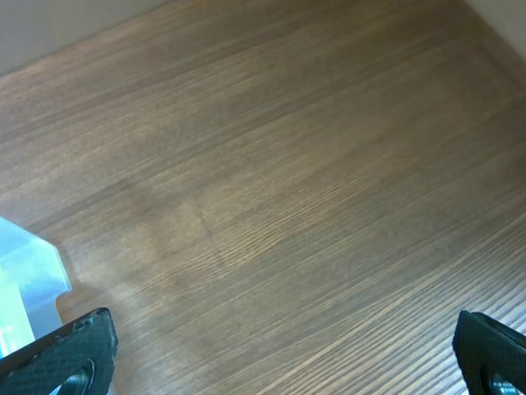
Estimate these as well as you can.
Operator: In image terms, is the container near (30, 280) left of the end effector? (yes/no)
Robot: yes
Operator: Would a 0.3 m advance of the TCP along its approach vector fall short of the container near (30, 280)? (yes/no)
Robot: no
